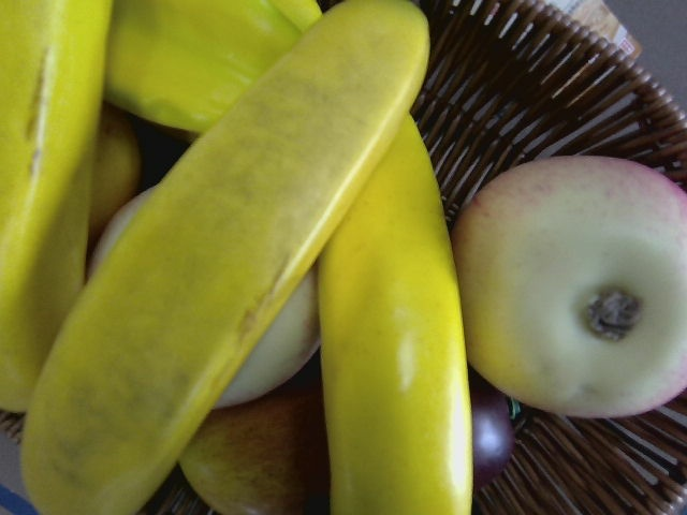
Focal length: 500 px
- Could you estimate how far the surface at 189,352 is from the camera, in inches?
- ~4.3 in
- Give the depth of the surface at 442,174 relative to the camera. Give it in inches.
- ~7.9 in
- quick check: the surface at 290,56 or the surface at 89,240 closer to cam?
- the surface at 290,56
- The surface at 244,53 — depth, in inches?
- ~5.7 in
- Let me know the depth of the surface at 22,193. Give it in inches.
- ~4.4 in
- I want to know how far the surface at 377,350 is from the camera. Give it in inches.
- ~4.8 in
